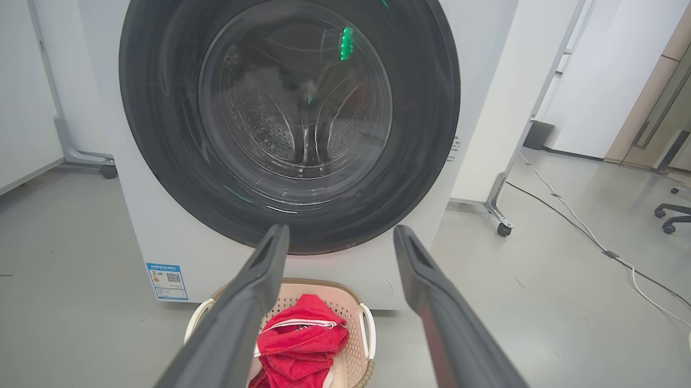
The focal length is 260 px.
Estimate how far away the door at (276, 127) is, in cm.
37.8
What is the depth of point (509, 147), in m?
1.065
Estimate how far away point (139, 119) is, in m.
0.364
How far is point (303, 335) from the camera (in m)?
0.430
